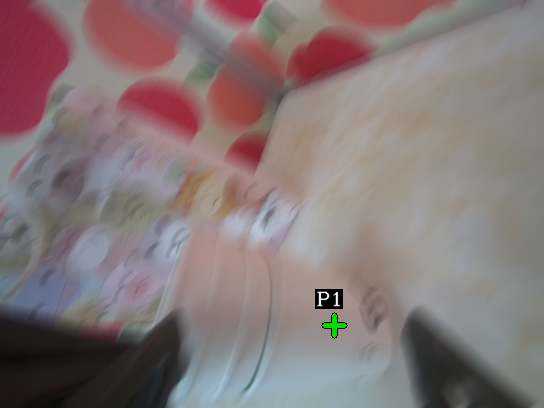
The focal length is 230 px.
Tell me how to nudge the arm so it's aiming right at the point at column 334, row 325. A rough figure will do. right: 27 mm / down: 46 mm
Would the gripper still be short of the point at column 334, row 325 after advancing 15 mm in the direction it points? yes
